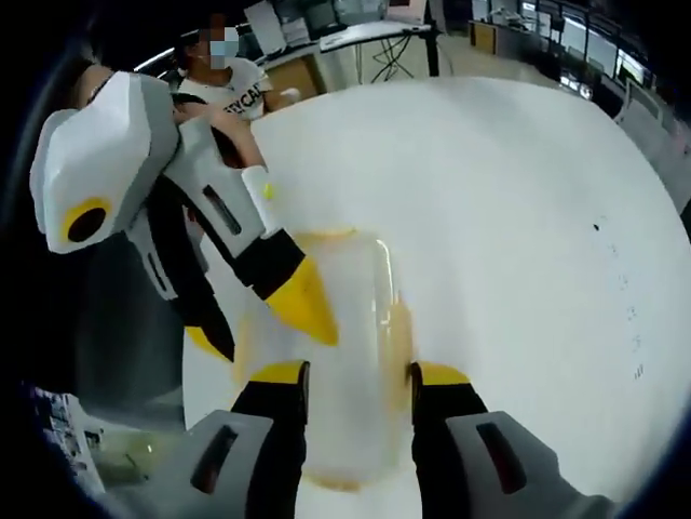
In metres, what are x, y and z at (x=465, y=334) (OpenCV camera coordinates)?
(0.098, 0.062, 0.176)

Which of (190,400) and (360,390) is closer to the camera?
(360,390)

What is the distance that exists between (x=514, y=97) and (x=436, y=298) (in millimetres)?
528

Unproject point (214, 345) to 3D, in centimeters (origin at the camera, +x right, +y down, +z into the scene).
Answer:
(-9.5, 5.6, 12.9)

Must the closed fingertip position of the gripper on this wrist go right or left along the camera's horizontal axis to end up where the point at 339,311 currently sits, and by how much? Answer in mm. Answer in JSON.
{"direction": "left", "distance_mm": 24}

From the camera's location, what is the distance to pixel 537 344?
15.1 centimetres

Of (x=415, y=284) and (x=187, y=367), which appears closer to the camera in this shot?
(x=415, y=284)

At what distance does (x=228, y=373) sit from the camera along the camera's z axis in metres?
0.213

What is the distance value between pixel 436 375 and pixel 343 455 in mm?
144

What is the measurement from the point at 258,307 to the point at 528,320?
0.278m

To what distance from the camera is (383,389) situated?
0.173 meters

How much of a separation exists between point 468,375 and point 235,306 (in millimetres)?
257

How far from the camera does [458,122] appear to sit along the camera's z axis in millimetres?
302

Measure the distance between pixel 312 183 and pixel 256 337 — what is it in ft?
0.697

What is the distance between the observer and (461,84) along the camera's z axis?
14.76 inches

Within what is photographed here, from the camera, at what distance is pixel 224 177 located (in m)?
0.076

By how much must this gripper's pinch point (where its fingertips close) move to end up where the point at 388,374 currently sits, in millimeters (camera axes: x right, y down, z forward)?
(18, 39, 50)

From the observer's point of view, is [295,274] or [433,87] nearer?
[295,274]

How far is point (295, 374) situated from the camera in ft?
0.307

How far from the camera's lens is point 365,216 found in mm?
253

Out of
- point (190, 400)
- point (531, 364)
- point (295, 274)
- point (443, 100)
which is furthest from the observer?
point (443, 100)

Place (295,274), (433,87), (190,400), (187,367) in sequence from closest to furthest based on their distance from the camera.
(295,274) → (190,400) → (187,367) → (433,87)

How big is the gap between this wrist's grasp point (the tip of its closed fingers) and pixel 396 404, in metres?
0.078

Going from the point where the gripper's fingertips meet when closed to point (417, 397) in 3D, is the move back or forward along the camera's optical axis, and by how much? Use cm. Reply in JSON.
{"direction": "back", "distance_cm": 4.6}

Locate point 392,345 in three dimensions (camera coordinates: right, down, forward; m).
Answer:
(0.034, 0.071, 0.188)

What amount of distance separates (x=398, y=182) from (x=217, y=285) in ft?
0.889

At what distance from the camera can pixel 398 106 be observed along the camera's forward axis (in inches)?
14.08
